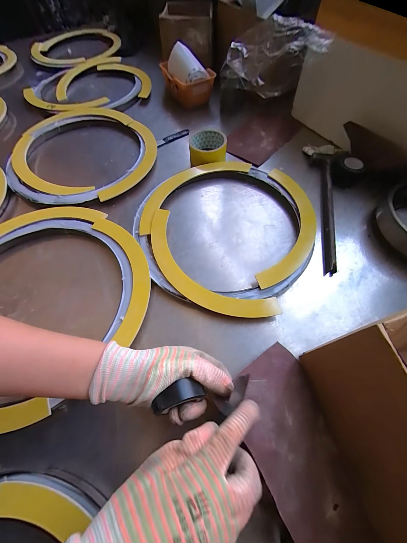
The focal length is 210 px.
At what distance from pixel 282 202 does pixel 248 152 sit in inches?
7.33

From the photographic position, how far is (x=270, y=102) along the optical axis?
0.572m

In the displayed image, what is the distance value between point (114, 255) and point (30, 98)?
0.647 meters

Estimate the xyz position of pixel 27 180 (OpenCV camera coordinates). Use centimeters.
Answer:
(-39.3, -20.3, 48.4)

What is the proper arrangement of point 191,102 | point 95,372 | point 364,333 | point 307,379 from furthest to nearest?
1. point 191,102
2. point 307,379
3. point 95,372
4. point 364,333

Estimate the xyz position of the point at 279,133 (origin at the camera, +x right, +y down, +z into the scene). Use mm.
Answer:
(196, -354, 557)

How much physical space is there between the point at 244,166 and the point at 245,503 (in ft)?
1.755

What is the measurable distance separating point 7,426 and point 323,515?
0.370 m

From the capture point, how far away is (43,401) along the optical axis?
266 mm

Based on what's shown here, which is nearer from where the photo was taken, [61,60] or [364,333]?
[364,333]

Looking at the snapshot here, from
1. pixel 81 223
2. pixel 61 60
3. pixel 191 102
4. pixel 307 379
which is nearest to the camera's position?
pixel 307 379

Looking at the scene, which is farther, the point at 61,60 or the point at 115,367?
the point at 61,60

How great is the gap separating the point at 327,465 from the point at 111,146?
757 mm

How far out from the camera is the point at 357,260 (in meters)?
0.383

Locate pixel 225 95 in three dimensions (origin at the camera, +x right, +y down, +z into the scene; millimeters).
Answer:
(58, -453, 562)

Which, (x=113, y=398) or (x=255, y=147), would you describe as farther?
(x=255, y=147)

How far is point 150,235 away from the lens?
40.0cm

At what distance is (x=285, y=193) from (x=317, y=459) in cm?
43.1

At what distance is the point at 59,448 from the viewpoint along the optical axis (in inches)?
10.63

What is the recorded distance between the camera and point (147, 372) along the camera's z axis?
0.218 metres

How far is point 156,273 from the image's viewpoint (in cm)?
36.2

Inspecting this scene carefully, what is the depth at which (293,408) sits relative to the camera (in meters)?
0.249

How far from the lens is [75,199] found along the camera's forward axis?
0.451 m
